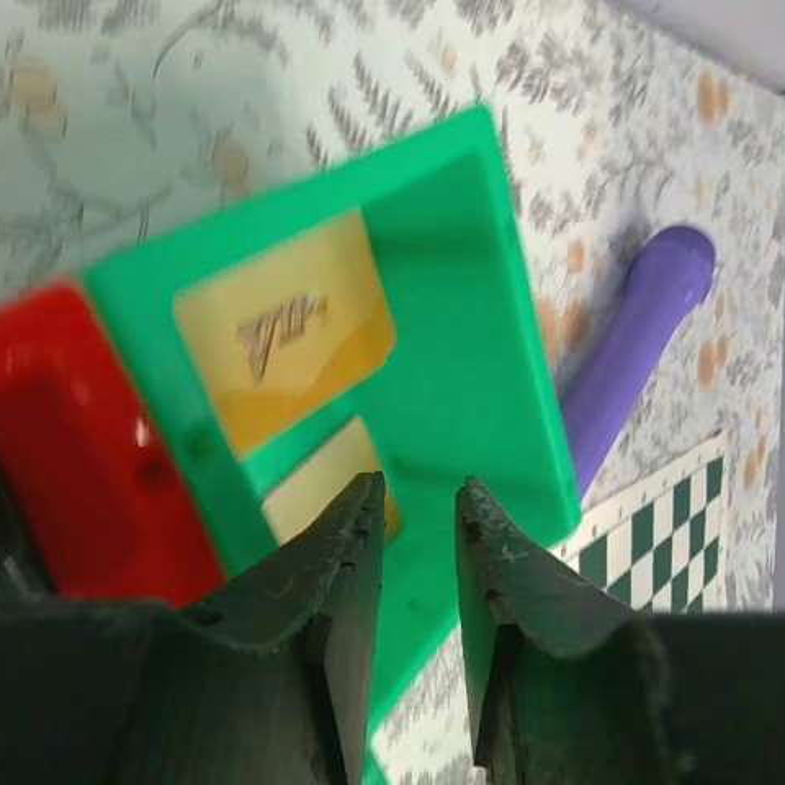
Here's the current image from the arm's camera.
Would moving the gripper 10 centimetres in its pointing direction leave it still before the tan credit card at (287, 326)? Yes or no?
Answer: No
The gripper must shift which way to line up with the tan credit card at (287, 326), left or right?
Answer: Left
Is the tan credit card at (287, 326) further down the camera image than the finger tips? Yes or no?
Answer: No
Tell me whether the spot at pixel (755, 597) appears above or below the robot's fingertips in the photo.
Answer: Below
